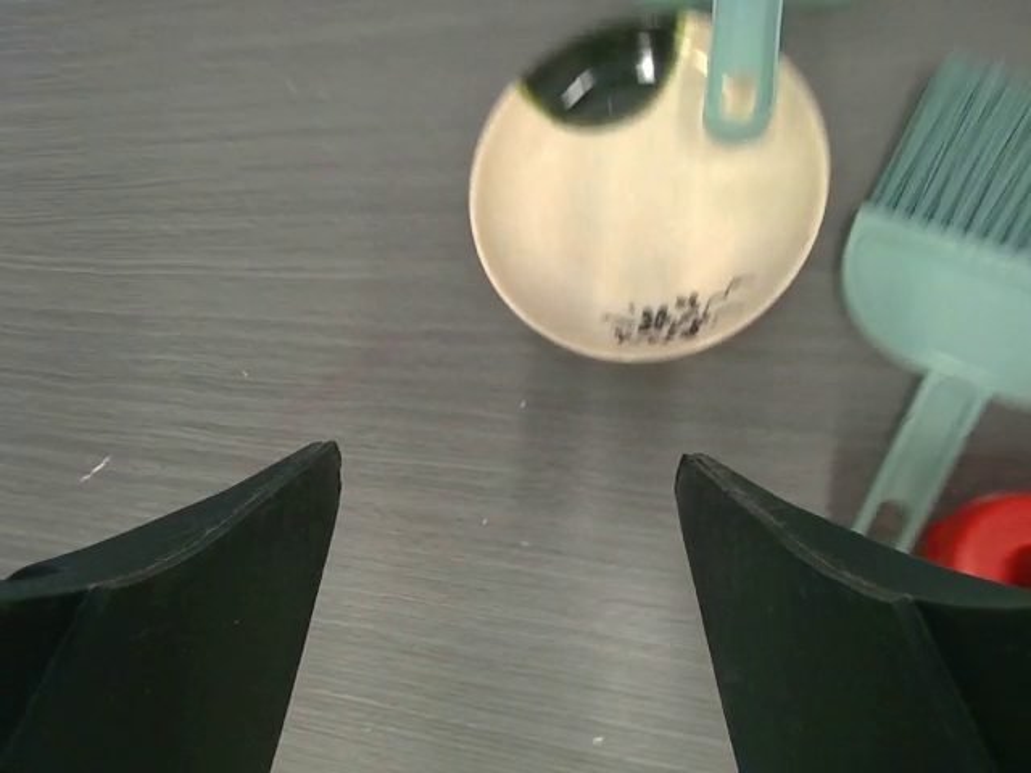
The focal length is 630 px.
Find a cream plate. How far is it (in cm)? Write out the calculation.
Position in the image: (645, 194)
Edge pixels: (470, 222), (828, 158)
Apparent span = √((828 - 470)² + (222 - 158)²) = 364 px
Physical span ≈ 15.1 cm
Distance from the camera = focal length × physical span / apparent span = 630 × 15.1 / 364 = 26.1 cm
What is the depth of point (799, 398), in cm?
26.3
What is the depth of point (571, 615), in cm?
28.3
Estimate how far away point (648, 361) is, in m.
0.28
